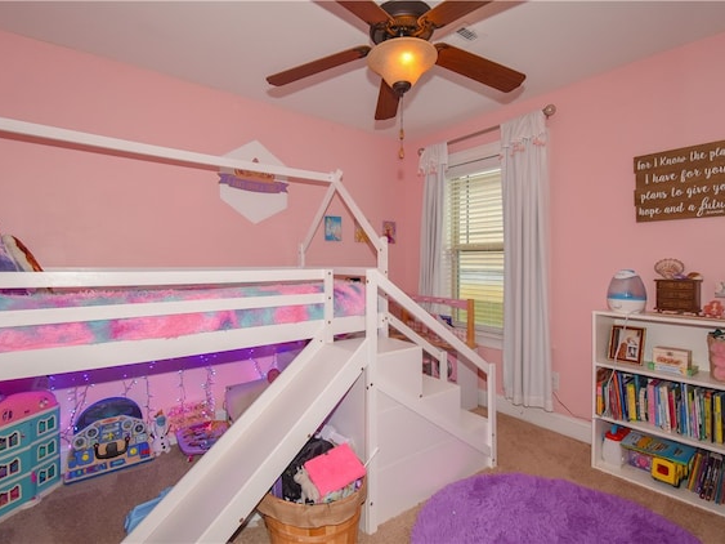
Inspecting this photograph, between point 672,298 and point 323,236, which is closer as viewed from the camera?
point 672,298

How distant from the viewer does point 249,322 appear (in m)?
1.67

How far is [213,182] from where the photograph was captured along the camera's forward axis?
3.06 m

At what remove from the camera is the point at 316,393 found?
173 centimetres

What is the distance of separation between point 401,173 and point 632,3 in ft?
8.18

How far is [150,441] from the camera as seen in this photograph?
2.63m

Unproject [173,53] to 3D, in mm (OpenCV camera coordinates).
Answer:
(-1245, -1437, 2544)

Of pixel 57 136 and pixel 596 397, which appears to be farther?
pixel 596 397

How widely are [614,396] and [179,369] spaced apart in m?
3.02

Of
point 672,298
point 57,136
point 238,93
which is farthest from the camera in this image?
point 238,93

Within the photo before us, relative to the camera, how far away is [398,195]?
169 inches

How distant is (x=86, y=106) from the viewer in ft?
8.39

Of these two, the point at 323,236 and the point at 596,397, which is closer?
the point at 596,397

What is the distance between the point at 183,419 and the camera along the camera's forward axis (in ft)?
9.46

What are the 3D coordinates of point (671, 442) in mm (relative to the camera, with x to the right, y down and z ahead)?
(1933, 1067, 2400)

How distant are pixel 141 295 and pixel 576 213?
2929mm

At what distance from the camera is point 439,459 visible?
2209mm

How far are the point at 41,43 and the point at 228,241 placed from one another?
5.45ft

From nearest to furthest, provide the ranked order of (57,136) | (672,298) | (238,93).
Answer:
(57,136) → (672,298) → (238,93)

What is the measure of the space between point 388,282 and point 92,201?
2095 millimetres

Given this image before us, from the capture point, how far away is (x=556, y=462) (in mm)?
2569

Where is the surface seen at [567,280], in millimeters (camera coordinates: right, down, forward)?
(1596, 65, 2994)

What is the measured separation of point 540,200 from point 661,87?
3.25ft
